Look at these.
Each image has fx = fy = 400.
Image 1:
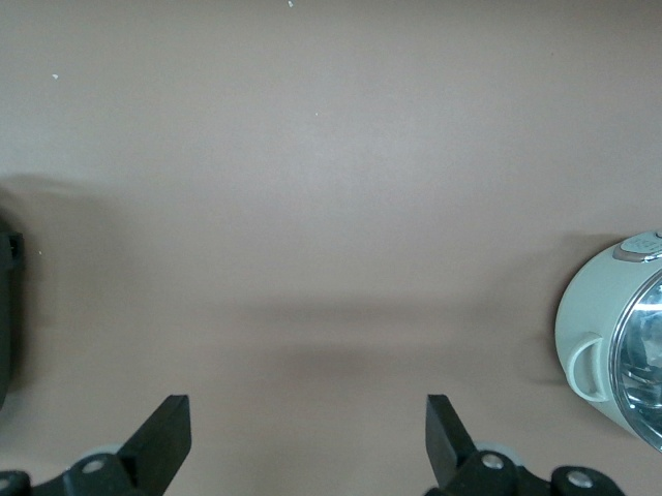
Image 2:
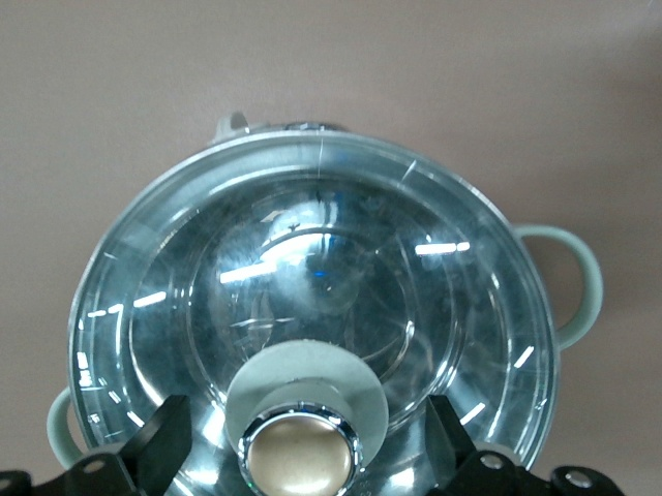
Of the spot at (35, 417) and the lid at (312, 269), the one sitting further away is the spot at (35, 417).
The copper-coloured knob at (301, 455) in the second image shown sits 14.0 cm from the camera.
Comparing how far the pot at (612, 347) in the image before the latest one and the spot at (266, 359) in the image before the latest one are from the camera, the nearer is the pot at (612, 347) in the image before the latest one.
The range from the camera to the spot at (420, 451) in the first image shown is 56.7 cm.
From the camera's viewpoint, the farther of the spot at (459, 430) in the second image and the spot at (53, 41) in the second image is the spot at (53, 41) in the second image.
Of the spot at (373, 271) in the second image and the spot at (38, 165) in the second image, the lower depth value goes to the spot at (373, 271) in the second image.
